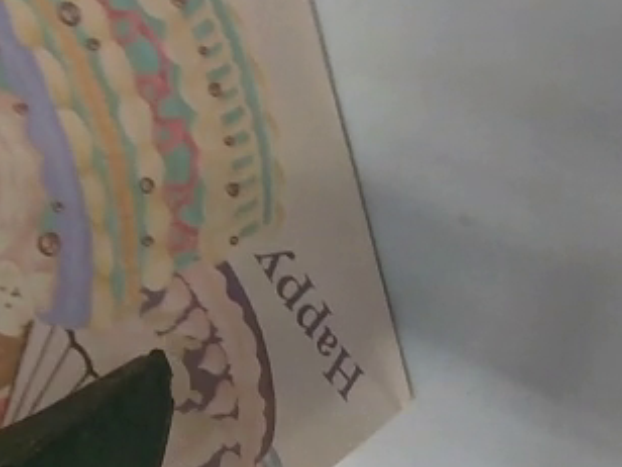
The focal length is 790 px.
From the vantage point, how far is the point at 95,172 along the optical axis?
0.491 feet

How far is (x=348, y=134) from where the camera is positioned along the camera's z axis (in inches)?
7.57

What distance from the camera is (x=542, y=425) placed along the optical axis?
180 mm

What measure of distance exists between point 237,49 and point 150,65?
0.02 m

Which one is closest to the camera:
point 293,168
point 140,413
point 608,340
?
point 140,413

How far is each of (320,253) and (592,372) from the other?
6.8 centimetres

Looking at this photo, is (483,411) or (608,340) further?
(483,411)

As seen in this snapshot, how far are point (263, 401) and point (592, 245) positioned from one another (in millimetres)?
79

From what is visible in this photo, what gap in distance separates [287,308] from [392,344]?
0.04 meters

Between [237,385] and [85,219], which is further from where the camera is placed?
[237,385]

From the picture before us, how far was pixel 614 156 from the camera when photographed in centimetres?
14.6

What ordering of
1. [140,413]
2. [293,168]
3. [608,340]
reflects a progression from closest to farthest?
[140,413], [608,340], [293,168]

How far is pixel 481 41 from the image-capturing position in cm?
15.8

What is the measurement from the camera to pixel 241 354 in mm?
171

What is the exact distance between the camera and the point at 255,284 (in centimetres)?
17.4

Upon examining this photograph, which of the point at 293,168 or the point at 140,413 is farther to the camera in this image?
the point at 293,168

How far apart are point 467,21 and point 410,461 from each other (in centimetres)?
12.3

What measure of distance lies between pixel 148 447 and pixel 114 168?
0.169 feet

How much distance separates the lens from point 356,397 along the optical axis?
196 millimetres

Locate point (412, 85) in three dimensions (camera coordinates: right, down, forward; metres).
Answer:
(0.023, -0.032, 0.174)

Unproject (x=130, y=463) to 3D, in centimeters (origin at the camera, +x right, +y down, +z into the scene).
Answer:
(-2.9, 3.7, 12.9)

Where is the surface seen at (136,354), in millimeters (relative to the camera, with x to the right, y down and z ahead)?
(-33, 23, 155)

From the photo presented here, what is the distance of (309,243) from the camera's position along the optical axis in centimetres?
18.4
